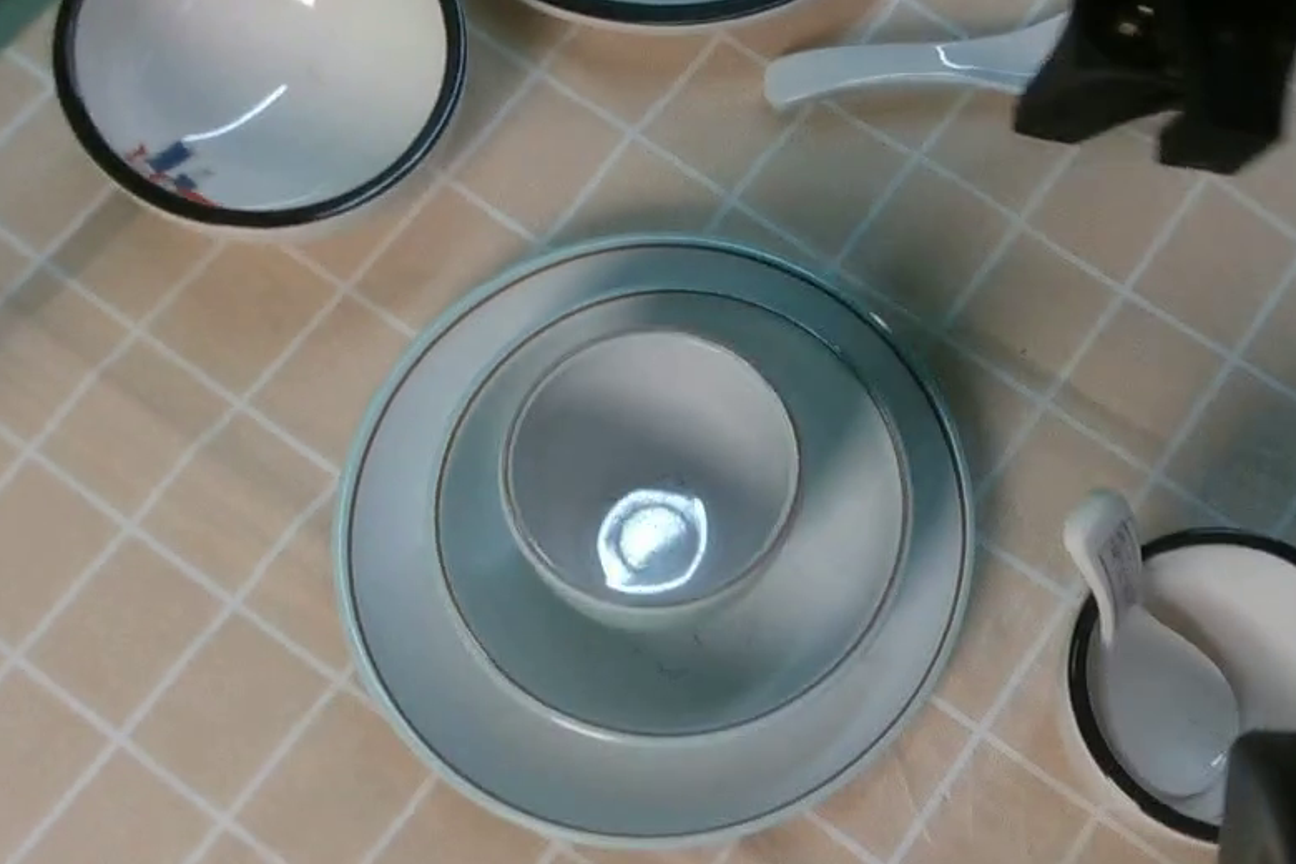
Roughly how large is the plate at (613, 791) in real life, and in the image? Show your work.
True size ≈ 17.9 cm
Edge pixels: (336, 542), (971, 542)
Size in pixels = 971 − 336 = 635 px
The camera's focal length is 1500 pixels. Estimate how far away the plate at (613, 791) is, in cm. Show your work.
Distance = focal length × true size ÷ size in pixels = 1500 × 17.9 ÷ 635 = 42.3 cm
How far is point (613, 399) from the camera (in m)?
0.372
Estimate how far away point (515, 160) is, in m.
0.480
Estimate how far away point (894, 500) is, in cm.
40.1
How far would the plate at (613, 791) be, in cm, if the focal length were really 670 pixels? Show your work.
Distance = focal length × true size ÷ size in pixels = 670 × 17.9 ÷ 635 = 18.9 cm
